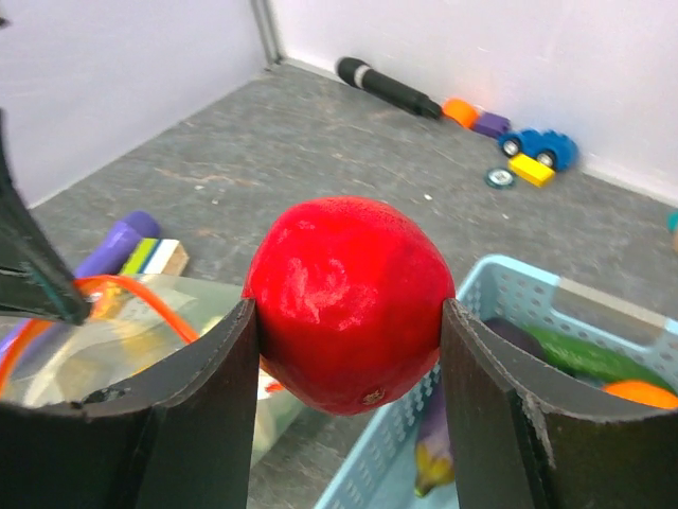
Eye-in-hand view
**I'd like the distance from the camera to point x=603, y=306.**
13.6 in.

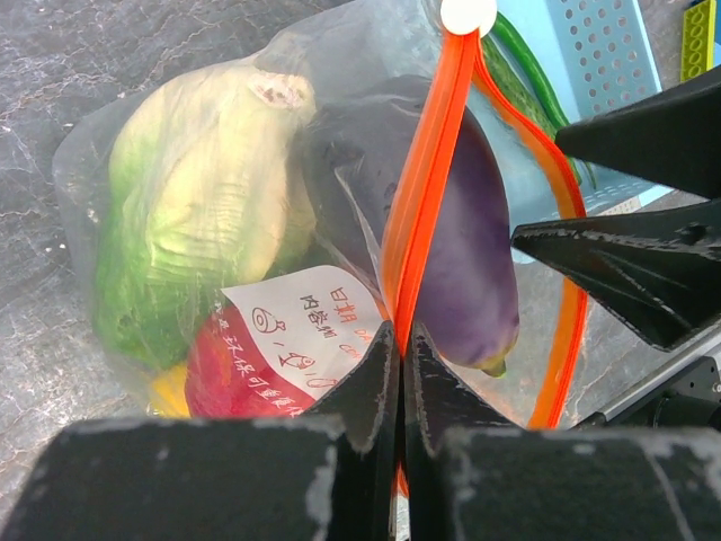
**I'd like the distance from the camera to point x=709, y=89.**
7.0 in.

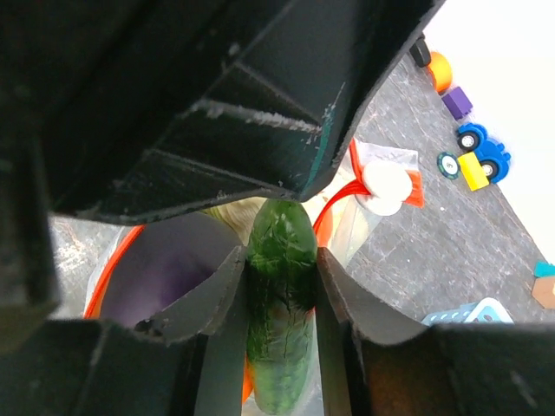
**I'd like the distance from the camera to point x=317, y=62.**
2.5 in.

